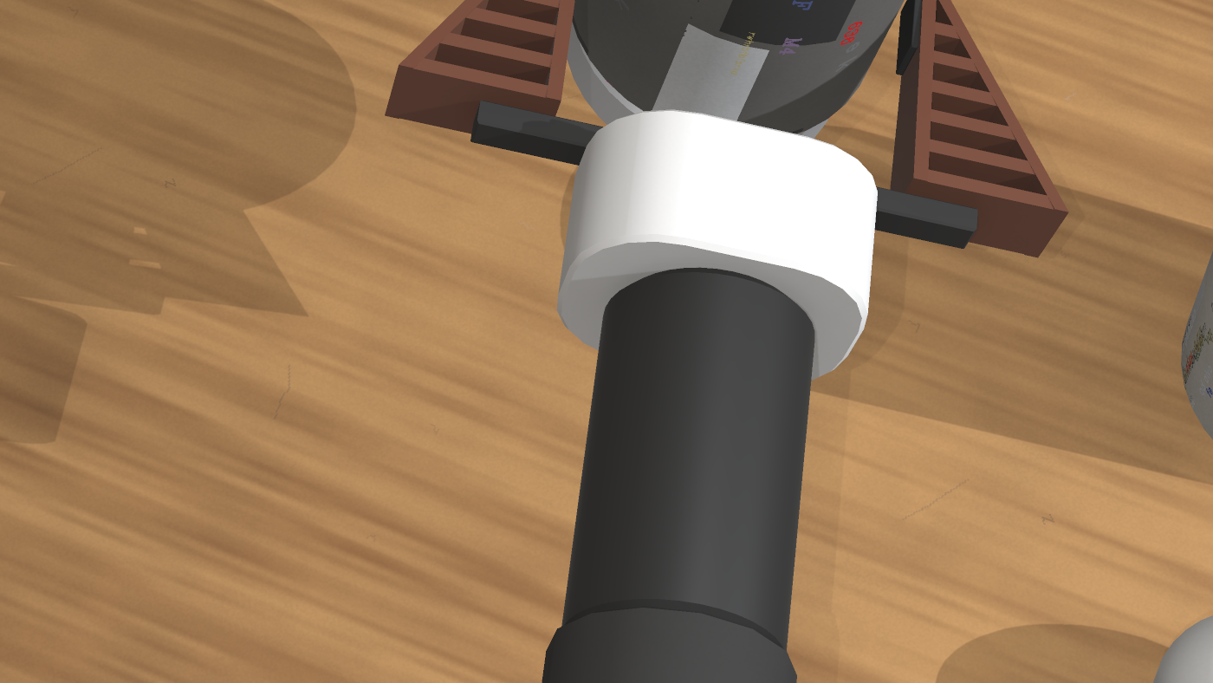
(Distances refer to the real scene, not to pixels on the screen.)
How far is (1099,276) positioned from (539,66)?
8.17 inches

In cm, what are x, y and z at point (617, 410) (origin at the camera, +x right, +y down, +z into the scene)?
(0.2, 1.4, 59.0)

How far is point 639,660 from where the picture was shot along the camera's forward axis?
554 mm

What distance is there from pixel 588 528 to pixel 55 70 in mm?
288

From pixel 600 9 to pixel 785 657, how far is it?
169 millimetres

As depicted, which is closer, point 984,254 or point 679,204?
point 679,204

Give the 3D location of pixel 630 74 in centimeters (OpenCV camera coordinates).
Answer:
(0.5, -6.0, 66.8)

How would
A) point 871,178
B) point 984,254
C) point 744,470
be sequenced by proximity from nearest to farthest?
point 744,470, point 871,178, point 984,254

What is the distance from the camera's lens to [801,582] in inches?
28.83

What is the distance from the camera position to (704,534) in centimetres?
56.9

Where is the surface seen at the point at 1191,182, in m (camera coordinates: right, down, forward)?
(0.155, -0.042, 0.789)

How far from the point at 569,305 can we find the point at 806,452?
0.476 ft

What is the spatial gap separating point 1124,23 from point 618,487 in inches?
11.64

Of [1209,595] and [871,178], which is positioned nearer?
[871,178]

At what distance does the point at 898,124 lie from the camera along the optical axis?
661 millimetres

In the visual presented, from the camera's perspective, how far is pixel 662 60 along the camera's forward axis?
657 mm

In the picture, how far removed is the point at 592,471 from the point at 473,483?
0.523 ft

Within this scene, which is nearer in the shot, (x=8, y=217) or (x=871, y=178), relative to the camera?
(x=871, y=178)

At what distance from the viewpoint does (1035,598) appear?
73.0cm

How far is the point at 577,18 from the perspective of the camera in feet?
2.23

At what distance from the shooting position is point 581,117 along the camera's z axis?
0.80m

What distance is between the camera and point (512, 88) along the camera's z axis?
624 mm

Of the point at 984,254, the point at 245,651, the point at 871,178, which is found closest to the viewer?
the point at 871,178
